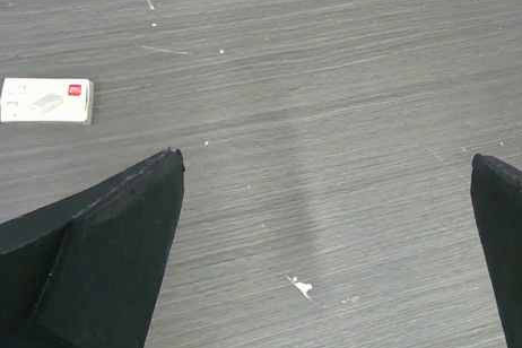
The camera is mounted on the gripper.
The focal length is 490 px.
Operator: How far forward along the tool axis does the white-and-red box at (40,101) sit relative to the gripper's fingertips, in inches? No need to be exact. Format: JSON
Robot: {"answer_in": 5}
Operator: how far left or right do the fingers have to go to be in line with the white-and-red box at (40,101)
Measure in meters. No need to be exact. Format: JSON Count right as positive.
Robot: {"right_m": -0.20}
